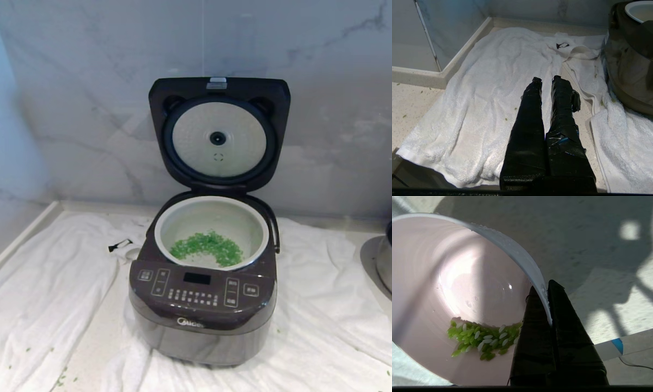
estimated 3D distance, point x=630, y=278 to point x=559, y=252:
0.06 m
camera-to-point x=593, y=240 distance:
0.13 m
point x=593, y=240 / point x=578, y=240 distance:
0.01 m
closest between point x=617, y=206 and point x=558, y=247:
Point x=617, y=206
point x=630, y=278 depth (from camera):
0.14 m
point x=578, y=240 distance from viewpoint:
0.13 m
